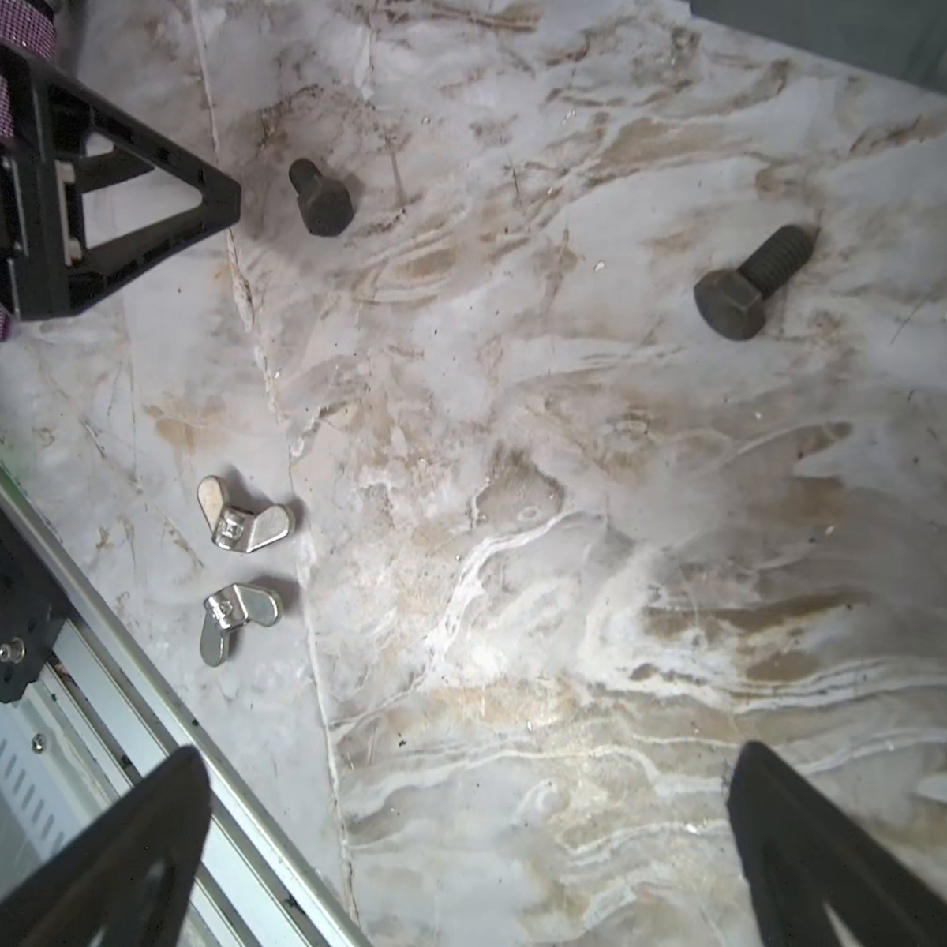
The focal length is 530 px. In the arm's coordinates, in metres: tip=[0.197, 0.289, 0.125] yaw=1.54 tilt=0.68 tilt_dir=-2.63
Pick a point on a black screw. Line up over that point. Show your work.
Black screw: pixel (731, 293)
Spot straight below the gripper: (587, 651)
Gap right in the picture ~ 0.051 m
Gap up in the picture ~ 0.109 m
Picture right, in the arm's axes = (cos(yaw), sin(yaw)) = (cos(1.54), sin(1.54)) = (0.031, 1.000)
Picture up, in the arm's axes = (-sin(yaw), cos(yaw)) = (-1.000, 0.031)
Move = gap right * picture right + gap up * picture up = 0.051 * (0.031, 1.000) + 0.109 * (-1.000, 0.031) = (-0.107, 0.054) m
New position = tip + move = (0.197, 0.289) + (-0.107, 0.054) = (0.090, 0.343) m
Length of the move = sqrt((-0.107)**2 + 0.054**2) = 0.120 m
Already lined up (within 0.02 m)? 0.120 >= 0.02, so no
